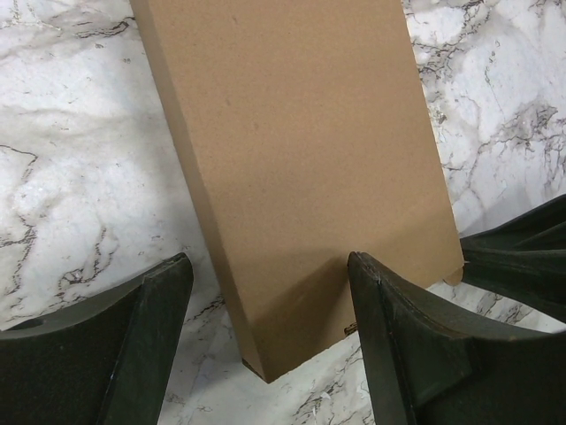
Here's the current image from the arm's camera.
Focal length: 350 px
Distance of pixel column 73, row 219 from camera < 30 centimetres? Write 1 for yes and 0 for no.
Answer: 1
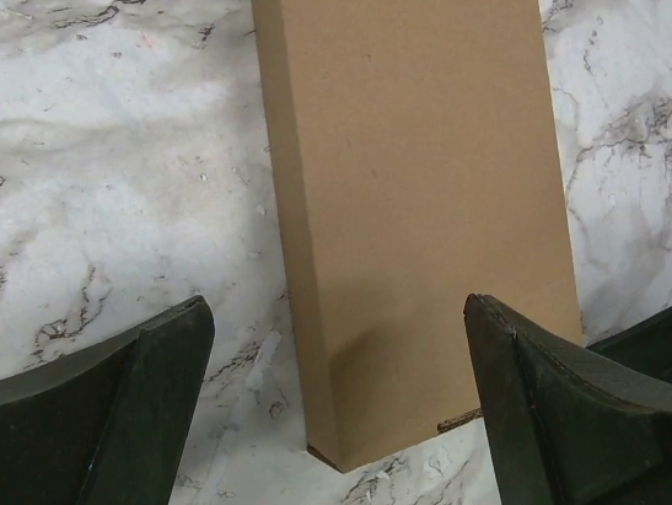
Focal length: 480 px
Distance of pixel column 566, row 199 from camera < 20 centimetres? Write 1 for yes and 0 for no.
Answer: 0
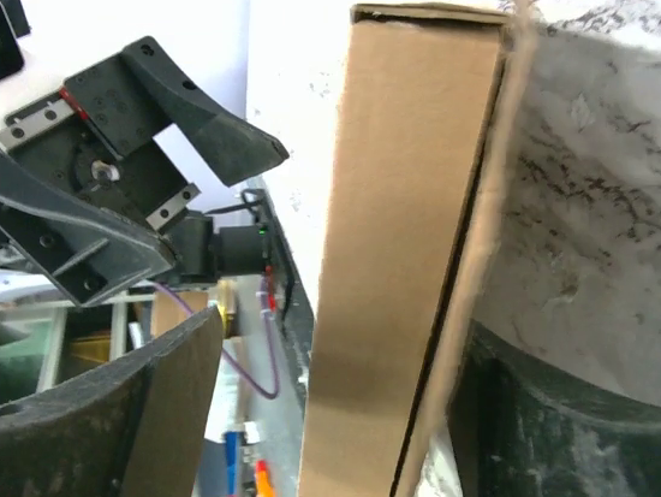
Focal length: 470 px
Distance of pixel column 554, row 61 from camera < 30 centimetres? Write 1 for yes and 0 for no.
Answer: 1
